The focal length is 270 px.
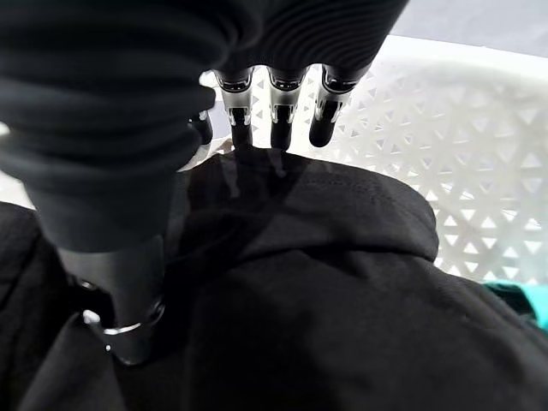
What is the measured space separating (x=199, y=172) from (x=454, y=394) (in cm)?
11.5

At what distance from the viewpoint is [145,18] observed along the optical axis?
42mm

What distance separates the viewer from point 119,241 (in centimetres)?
6.2

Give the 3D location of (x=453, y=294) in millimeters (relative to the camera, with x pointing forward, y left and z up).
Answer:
(97, -69, -27)

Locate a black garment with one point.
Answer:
(326,282)

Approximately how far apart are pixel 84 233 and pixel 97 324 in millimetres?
31

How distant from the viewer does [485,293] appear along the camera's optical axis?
3.82 inches

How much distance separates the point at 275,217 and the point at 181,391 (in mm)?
68

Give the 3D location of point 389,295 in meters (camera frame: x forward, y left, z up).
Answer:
(0.097, -0.046, -0.028)

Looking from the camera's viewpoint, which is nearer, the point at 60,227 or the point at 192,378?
the point at 60,227

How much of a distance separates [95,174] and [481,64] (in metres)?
0.198

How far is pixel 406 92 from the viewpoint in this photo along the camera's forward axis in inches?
7.27

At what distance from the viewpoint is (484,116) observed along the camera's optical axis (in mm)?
165

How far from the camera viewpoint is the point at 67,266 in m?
0.063

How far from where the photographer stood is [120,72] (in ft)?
0.153

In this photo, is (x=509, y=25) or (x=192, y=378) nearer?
(x=192, y=378)

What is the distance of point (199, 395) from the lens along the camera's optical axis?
0.265 ft

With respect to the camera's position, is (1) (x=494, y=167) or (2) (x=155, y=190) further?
(1) (x=494, y=167)
